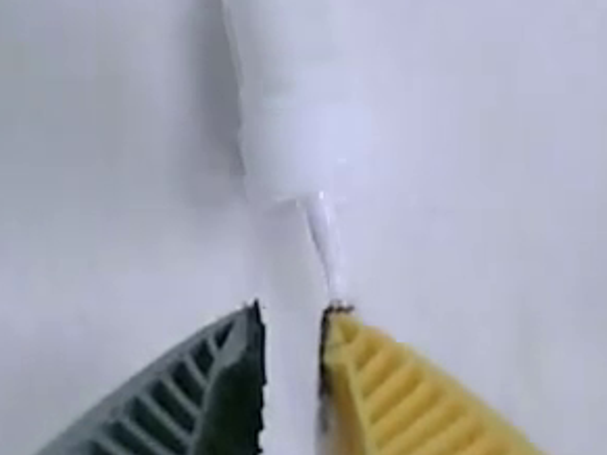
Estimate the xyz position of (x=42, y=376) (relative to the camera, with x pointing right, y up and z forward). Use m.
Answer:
(-0.048, -0.027, 0.177)

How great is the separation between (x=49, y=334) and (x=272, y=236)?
0.147 feet

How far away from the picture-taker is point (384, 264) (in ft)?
0.575

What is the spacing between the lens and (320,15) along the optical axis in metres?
0.168

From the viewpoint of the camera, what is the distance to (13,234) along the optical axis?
17.5 centimetres

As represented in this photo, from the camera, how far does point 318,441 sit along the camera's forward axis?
17.7cm

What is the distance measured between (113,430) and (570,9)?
11.6cm

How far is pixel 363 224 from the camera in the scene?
0.574 feet

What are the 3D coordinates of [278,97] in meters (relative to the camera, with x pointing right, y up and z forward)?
(-0.004, 0.023, 0.162)

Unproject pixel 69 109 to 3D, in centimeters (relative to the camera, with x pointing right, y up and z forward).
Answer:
(-4.3, 2.2, 17.3)

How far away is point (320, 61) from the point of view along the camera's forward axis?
164mm

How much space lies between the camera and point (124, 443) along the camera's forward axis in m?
0.103

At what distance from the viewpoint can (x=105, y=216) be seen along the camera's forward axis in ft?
0.572

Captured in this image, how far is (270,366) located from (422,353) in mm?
28

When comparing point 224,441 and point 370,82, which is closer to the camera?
point 224,441

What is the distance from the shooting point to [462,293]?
17.6 cm

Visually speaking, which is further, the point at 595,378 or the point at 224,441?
the point at 595,378

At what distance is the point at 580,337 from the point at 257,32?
8.2 cm

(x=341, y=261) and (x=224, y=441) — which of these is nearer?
(x=224, y=441)

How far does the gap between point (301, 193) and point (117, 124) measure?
1.47 inches

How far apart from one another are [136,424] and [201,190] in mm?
75
